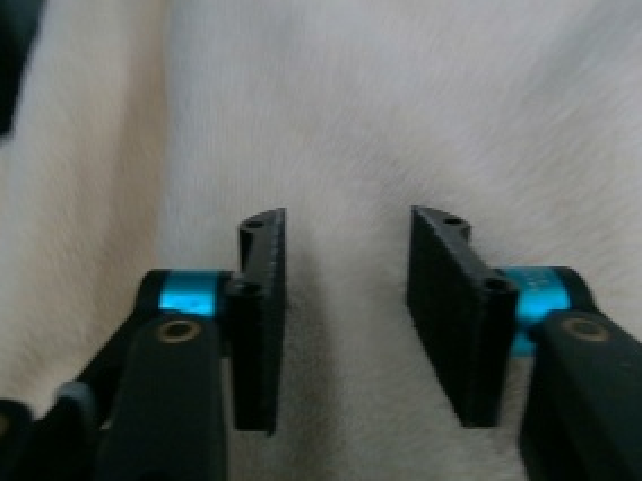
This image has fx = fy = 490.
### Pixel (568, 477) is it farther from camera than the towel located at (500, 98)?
No.

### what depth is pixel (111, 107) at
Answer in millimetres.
180

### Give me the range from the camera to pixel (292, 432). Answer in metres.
0.131

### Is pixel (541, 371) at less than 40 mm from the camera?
No.

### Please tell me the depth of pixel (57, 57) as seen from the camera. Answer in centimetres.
18.2

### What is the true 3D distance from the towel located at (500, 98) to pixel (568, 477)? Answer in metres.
0.107

